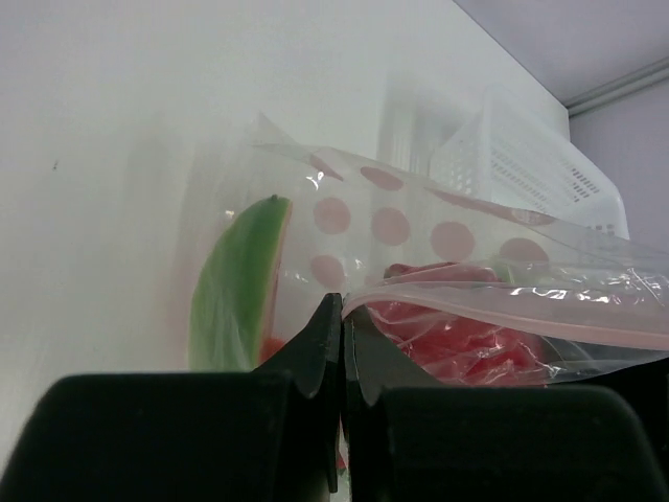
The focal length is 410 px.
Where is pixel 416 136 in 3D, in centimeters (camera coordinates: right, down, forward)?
(9.1, -13.6, 48.3)

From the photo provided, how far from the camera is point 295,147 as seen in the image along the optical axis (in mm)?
369

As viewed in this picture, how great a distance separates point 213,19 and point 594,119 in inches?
29.46

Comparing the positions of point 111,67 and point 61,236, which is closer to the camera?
point 61,236

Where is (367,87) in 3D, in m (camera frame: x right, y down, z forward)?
(0.030, -0.180, 0.445)

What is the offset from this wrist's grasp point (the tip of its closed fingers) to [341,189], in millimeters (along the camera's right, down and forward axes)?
(0, -78, 241)

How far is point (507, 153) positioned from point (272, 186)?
0.315m

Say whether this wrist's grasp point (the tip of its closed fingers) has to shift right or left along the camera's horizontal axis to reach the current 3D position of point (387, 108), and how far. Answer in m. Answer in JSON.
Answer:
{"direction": "right", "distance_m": 0.052}

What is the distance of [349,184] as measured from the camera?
39.8cm

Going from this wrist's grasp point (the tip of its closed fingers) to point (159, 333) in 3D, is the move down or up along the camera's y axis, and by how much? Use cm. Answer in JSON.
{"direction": "down", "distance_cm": 3.5}

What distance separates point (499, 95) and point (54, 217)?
0.396 m

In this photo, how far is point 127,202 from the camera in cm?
27.4

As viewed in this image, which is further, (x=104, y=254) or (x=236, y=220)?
(x=236, y=220)

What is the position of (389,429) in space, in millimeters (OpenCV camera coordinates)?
(4, 15, 34)

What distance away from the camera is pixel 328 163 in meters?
0.389

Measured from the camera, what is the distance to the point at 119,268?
0.264 m

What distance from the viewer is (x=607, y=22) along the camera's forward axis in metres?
0.638

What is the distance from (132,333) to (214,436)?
26.5cm

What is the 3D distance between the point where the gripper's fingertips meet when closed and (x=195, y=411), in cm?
11.8

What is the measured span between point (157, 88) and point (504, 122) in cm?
35.4

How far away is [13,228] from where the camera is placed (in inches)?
9.18

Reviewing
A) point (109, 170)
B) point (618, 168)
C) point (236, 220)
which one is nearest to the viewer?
point (109, 170)

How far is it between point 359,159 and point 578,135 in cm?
61.0

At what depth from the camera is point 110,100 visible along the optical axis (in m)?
0.278

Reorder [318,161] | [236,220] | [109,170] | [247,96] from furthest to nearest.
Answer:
[318,161], [247,96], [236,220], [109,170]

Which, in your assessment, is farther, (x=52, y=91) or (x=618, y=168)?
(x=618, y=168)

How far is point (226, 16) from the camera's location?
34.9cm
